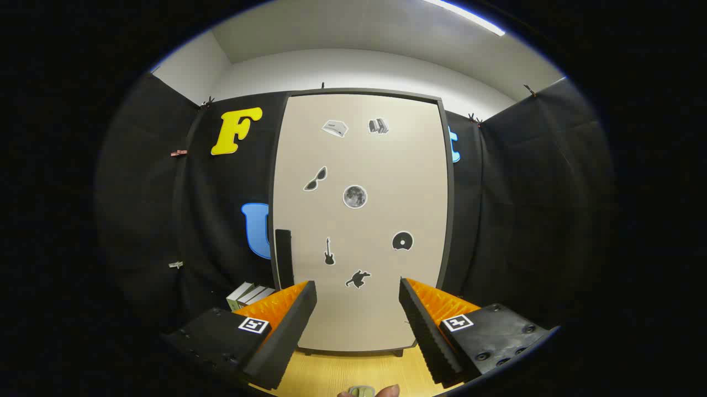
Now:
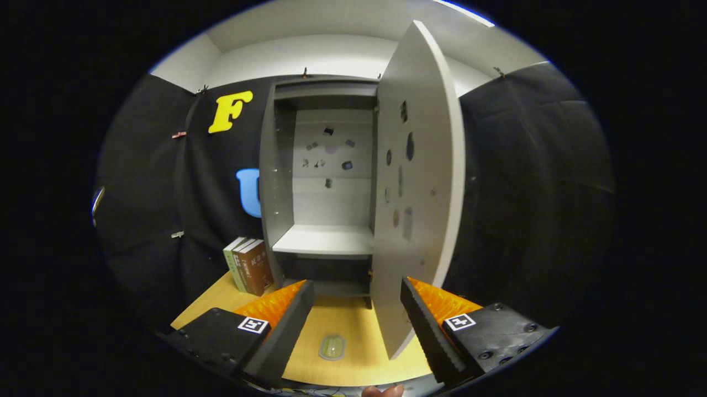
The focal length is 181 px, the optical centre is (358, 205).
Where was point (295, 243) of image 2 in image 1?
hidden
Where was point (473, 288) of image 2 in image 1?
hidden
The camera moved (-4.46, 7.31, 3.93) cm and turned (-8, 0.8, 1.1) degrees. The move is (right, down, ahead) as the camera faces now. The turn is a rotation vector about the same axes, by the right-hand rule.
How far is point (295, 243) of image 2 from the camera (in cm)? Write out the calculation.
In image 1: hidden, so can't triangulate
Depth by eye ≈ 58.7 cm
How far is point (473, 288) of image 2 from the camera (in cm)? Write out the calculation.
In image 1: hidden, so can't triangulate
Depth by eye ≈ 90.3 cm
